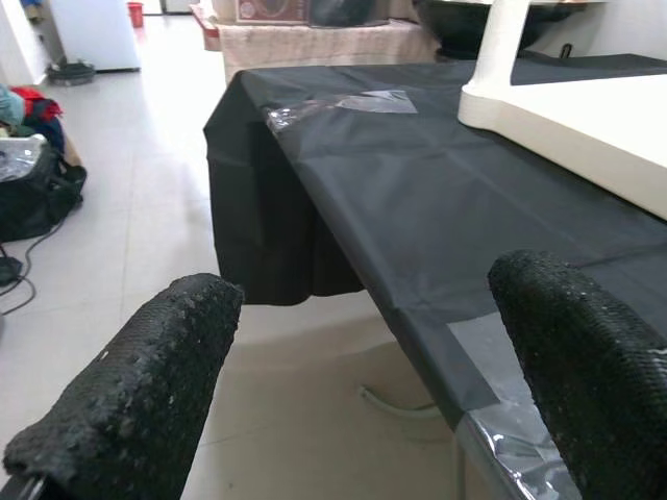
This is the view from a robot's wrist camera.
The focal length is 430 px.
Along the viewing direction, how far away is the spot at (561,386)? 76 mm
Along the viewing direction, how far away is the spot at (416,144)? 412 mm
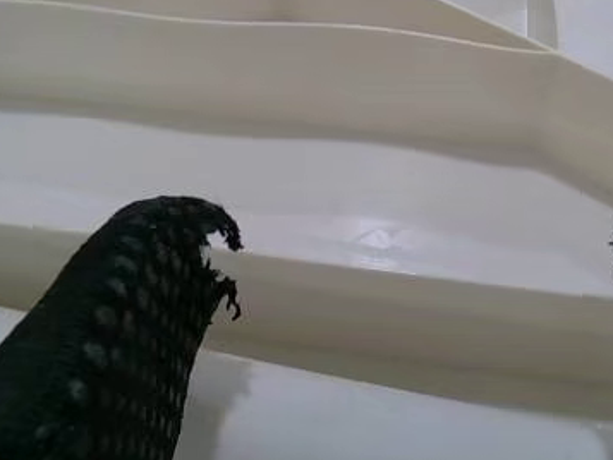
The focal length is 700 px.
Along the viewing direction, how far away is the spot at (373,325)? 132 mm
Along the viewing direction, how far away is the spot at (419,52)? 162 mm
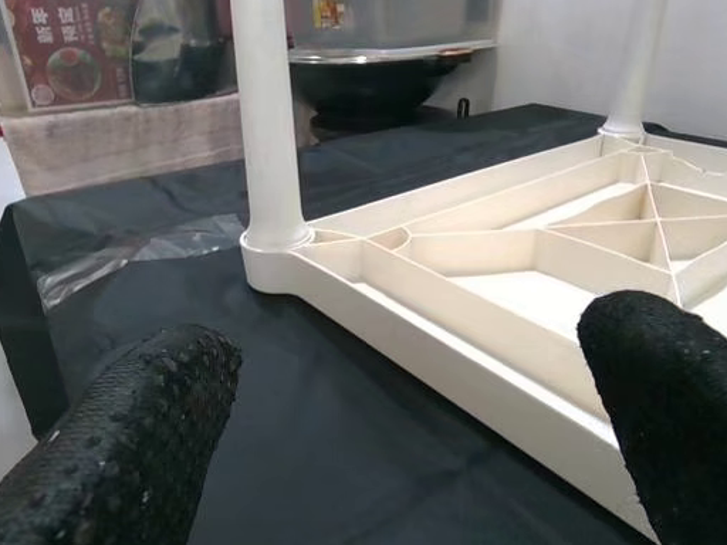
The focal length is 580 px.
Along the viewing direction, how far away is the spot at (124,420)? 68 mm
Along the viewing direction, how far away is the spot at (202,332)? 93 mm
